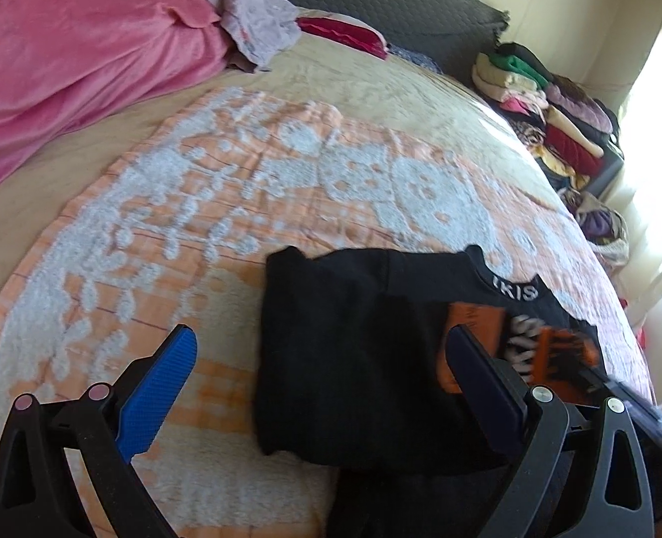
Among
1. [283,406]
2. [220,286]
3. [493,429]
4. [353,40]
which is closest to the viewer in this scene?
[493,429]

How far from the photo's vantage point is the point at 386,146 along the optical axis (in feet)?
1.564

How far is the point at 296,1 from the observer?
1.280 meters

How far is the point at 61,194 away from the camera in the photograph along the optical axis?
0.219 m

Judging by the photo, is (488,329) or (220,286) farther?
(220,286)

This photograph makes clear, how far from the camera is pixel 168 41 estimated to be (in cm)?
33.9

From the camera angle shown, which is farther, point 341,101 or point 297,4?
point 297,4

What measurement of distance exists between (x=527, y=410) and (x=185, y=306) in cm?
21.3

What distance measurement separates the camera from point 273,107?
445 millimetres

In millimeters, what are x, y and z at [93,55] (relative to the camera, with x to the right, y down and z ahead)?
(-282, -247, 215)

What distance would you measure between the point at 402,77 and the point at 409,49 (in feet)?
2.680

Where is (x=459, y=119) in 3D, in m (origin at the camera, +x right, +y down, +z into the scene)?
(0.411, -0.458, 0.828)

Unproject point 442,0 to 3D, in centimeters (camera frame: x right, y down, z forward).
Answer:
(70.8, -159.9, 124.6)

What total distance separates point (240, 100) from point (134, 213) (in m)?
0.301

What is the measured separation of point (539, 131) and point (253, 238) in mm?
1692

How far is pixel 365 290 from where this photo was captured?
0.765 ft

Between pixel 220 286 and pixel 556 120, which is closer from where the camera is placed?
pixel 220 286

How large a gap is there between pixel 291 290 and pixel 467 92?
157.9cm

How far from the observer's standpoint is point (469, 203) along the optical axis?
1.510ft

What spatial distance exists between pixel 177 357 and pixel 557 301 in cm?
46.0

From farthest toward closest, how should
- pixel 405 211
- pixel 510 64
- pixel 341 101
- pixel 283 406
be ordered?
pixel 510 64, pixel 341 101, pixel 405 211, pixel 283 406

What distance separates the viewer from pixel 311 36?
1.049m

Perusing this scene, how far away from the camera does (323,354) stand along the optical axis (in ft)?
0.615
